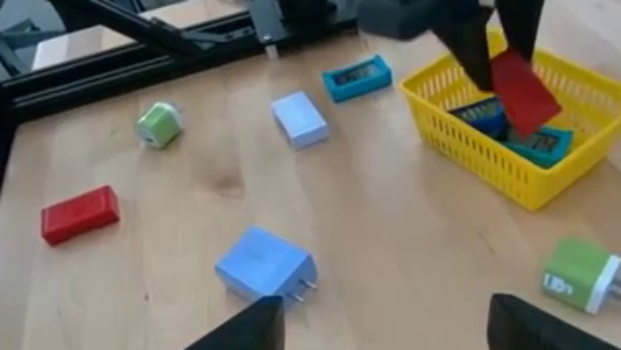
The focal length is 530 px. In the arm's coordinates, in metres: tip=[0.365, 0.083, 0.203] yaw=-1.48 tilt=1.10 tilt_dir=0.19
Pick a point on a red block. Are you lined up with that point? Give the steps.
Red block: at (87, 212)
Where the gripper would land if it went straight down: below the image
Offset right in the image ≈ -0.268 m
Offset up in the image ≈ 0.254 m
Image right, in the arm's axes = (cos(yaw), sin(yaw)) = (cos(-1.48), sin(-1.48)) = (0.091, -0.996)
Image up, in the arm's axes = (-sin(yaw), cos(yaw)) = (0.996, 0.091)
Move = offset right · image right + offset up · image up = -0.268 · (0.091, -0.996) + 0.254 · (0.996, 0.091) = (0.229, 0.290) m
Goal = tip + move = (0.365, 0.083) + (0.229, 0.290) = (0.594, 0.373) m
Length of the move = √(0.229² + 0.290²) = 0.370 m
Lined up (within 0.02 m)? 0.370 ≥ 0.02, so no
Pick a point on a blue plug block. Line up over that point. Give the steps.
Blue plug block: at (266, 267)
Where the gripper would land if it went straight down: below the image
Offset right in the image ≈ -0.099 m
Offset up in the image ≈ 0.169 m
Image right, in the arm's axes = (cos(yaw), sin(yaw)) = (cos(-1.48), sin(-1.48)) = (0.091, -0.996)
Image up, in the arm's axes = (-sin(yaw), cos(yaw)) = (0.996, 0.091)
Move = offset right · image right + offset up · image up = -0.099 · (0.091, -0.996) + 0.169 · (0.996, 0.091) = (0.159, 0.114) m
Goal = tip + move = (0.365, 0.083) + (0.159, 0.114) = (0.524, 0.197) m
Length of the move = √(0.159² + 0.114²) = 0.196 m
Lined up to begin with (within 0.02 m)? 0.196 ≥ 0.02, so no
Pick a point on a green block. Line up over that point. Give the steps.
Green block: at (580, 271)
Where the gripper would land if it went straight down: below the image
Offset right in the image ≈ 0.102 m
Offset up in the image ≈ 0.138 m
Image right, in the arm's axes = (cos(yaw), sin(yaw)) = (cos(-1.48), sin(-1.48)) = (0.091, -0.996)
Image up, in the arm's axes = (-sin(yaw), cos(yaw)) = (0.996, 0.091)
Move = offset right · image right + offset up · image up = 0.102 · (0.091, -0.996) + 0.138 · (0.996, 0.091) = (0.147, -0.089) m
Goal = tip + move = (0.365, 0.083) + (0.147, -0.089) = (0.512, -0.006) m
Length of the move = √(0.147² + (-0.089)²) = 0.172 m
Lined up to begin with (within 0.02 m)? 0.172 ≥ 0.02, so no
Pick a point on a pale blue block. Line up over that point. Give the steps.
Pale blue block: at (299, 117)
Where the gripper would land if it went straight down: below the image
Offset right in the image ≈ -0.088 m
Offset up in the image ≈ 0.347 m
Image right, in the arm's axes = (cos(yaw), sin(yaw)) = (cos(-1.48), sin(-1.48)) = (0.091, -0.996)
Image up, in the arm's axes = (-sin(yaw), cos(yaw)) = (0.996, 0.091)
Move = offset right · image right + offset up · image up = -0.088 · (0.091, -0.996) + 0.347 · (0.996, 0.091) = (0.338, 0.119) m
Goal = tip + move = (0.365, 0.083) + (0.338, 0.119) = (0.703, 0.202) m
Length of the move = √(0.338² + 0.119²) = 0.358 m
Lined up to begin with (within 0.02 m)? 0.358 ≥ 0.02, so no
